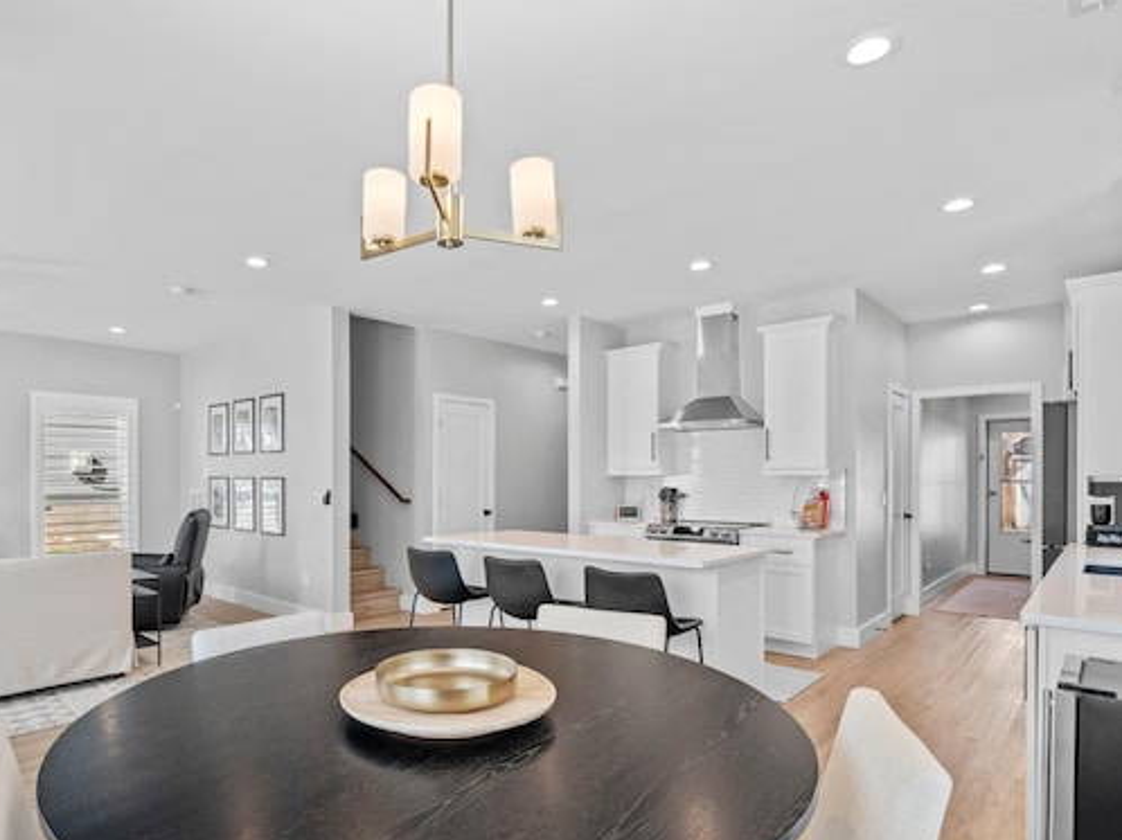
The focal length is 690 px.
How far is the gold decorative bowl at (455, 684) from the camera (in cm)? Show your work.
Opposite edges: (373, 674), (517, 674)
Actual span ≈ 30.0 cm
Span in pixels = 517 - 373 = 144 px
Distance from the camera = focal length * actual span / span in pixels = 690 * 30.0 / 144 = 143.8 cm
